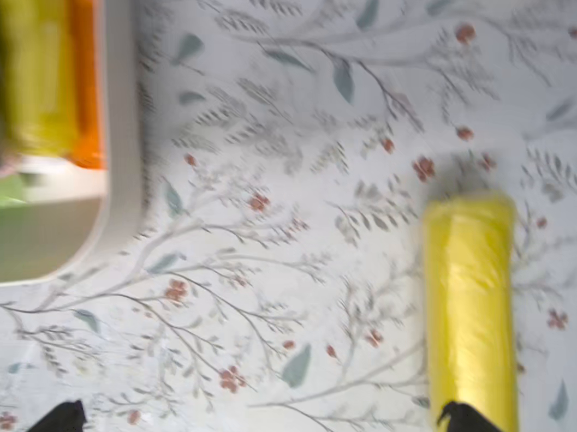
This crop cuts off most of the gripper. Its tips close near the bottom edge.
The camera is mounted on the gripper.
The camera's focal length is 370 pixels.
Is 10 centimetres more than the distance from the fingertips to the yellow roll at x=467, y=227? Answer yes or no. No.
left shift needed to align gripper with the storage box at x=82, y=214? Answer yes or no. Yes.
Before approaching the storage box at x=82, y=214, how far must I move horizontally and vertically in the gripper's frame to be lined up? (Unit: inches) Move the gripper 6.0 inches left and 1.7 inches down.
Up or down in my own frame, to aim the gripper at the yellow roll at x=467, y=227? Go down.
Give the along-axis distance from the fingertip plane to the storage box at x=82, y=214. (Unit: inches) I'd say 8.0 inches.
